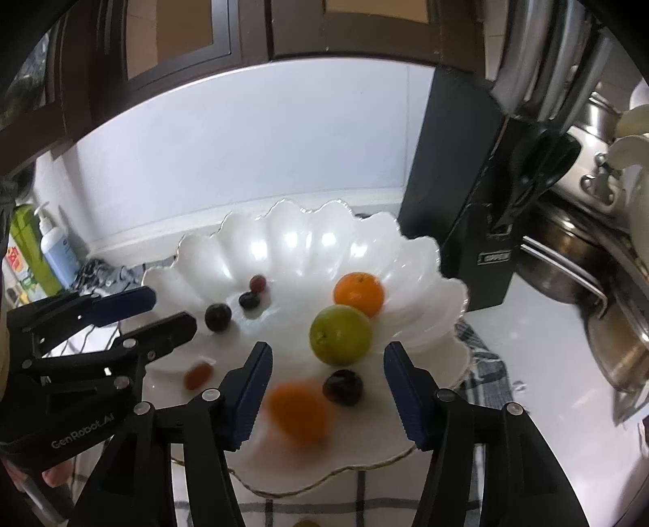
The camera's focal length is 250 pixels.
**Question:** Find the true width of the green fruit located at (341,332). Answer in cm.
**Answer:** About 4.6 cm, judging by the image.

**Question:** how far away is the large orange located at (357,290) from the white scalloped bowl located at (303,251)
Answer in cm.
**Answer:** Estimated: 10.0 cm.

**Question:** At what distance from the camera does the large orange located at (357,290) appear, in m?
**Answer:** 0.216 m, roughly.

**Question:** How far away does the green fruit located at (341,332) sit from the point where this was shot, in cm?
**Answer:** The depth is 17.3 cm.

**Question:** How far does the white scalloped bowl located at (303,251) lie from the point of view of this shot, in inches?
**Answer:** Its depth is about 11.4 in.

